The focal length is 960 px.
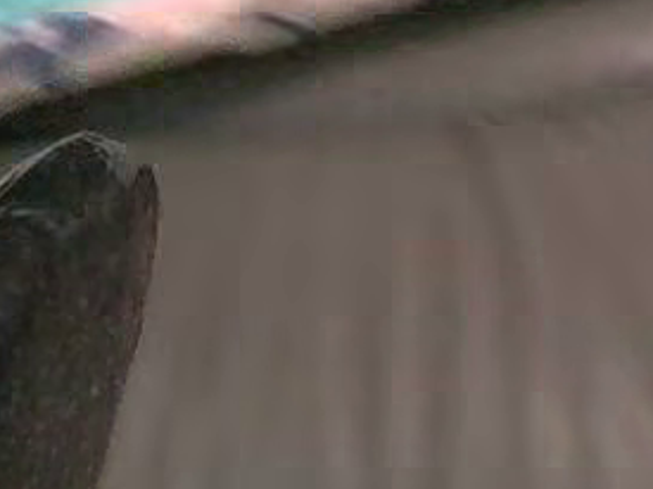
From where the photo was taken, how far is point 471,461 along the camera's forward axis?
253 mm

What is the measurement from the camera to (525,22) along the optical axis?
39.8cm

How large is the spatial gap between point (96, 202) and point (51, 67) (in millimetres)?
233

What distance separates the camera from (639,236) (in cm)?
29.6

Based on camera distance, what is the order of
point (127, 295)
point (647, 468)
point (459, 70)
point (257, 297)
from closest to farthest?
point (127, 295), point (647, 468), point (257, 297), point (459, 70)

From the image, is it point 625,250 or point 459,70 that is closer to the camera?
point 625,250

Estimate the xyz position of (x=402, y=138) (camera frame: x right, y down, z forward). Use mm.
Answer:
(29, -38, 351)

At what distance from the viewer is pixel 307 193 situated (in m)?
0.326

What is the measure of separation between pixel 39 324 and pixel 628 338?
0.735 feet

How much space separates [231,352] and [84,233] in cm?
19.8

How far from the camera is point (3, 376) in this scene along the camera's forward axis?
0.067 m

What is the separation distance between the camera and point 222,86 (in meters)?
0.380

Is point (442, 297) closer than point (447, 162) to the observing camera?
Yes

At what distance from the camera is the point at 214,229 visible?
0.314 meters

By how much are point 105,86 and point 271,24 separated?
0.084 m

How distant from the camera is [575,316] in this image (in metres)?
0.276

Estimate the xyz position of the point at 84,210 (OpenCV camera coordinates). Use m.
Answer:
(-0.020, -0.003, 0.083)

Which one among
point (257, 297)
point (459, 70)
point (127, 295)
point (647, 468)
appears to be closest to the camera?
point (127, 295)

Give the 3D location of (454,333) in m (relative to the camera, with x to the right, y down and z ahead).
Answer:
(0.037, 0.025, 0.276)

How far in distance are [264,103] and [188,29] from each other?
0.067 metres

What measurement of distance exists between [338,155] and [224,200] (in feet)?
0.147

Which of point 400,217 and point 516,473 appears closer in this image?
point 516,473

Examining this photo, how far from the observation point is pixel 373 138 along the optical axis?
351 mm
